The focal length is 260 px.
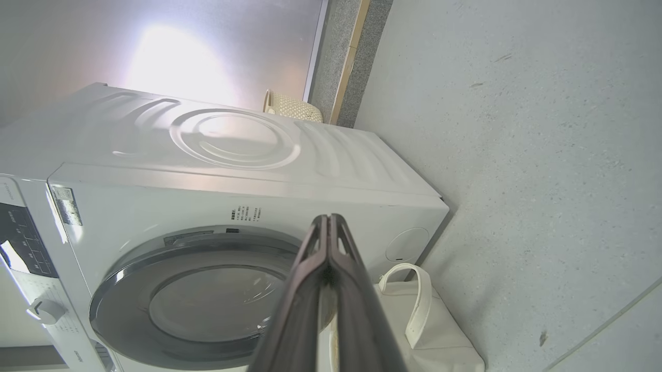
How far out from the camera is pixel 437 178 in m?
0.597

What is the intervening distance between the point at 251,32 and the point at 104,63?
1.881ft

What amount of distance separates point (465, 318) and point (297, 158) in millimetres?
472

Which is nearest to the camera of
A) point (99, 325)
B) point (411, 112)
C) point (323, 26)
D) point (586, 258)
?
point (586, 258)

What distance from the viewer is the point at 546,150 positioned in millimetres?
405

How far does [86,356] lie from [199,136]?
1.660 ft

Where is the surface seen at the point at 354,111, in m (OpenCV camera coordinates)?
(0.092, -0.268, 0.954)

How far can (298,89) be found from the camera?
1176 mm

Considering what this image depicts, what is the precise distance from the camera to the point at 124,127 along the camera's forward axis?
0.455 metres

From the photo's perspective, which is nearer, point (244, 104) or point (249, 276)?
point (249, 276)

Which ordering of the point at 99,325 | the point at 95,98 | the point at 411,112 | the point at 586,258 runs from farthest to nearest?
the point at 411,112 > the point at 95,98 > the point at 99,325 > the point at 586,258

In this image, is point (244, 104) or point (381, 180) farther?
point (244, 104)

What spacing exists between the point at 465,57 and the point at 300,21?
2.490 feet

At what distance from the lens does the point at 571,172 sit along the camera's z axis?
37.3cm

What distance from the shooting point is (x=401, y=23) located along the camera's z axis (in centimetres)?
75.9

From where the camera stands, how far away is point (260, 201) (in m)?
0.396

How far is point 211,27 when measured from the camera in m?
0.976

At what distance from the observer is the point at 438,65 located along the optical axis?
619 millimetres

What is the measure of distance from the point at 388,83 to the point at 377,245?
533mm

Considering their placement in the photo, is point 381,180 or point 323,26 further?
point 323,26

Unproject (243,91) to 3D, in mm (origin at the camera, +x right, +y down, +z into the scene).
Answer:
(-379, -405, 1121)

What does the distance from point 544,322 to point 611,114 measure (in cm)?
32.5

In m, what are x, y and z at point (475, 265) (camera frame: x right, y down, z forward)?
(0.288, 0.164, 0.496)
